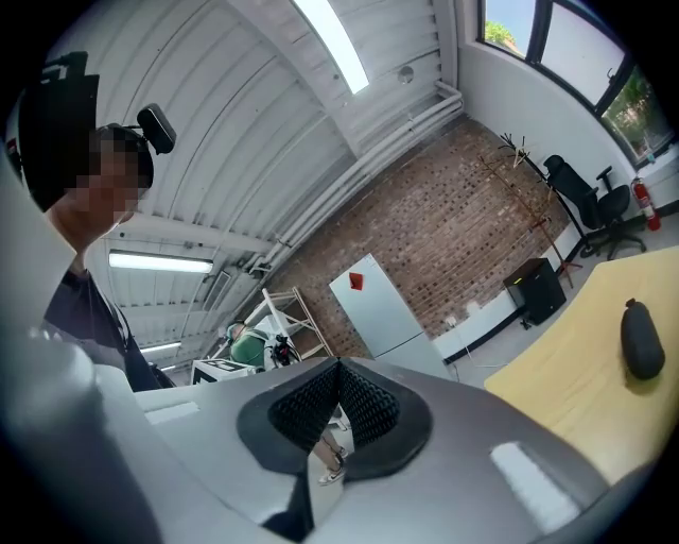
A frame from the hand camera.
Can you estimate how far the spot at (386, 194) is from the spot at (438, 332)?
A: 1 foot
B: 3 feet
C: 2 feet
D: 6 feet
D
How far away does the spot at (213, 157) sit from the point where this was shot? A rough figure will do.
3 feet
Which is at less depth: the spot at (379, 202) or the spot at (438, 332)?
A: the spot at (438, 332)
B: the spot at (379, 202)
A
Tell me which of the spot at (432, 265) and the spot at (282, 202) is more distant from the lens.
A: the spot at (282, 202)
B: the spot at (432, 265)
A
The spot at (295, 160) is less than 6.9 feet from camera, true?
A: No
B: Yes
B
please estimate depth for the spot at (386, 194)
A: 6 feet
B: 3 feet
A
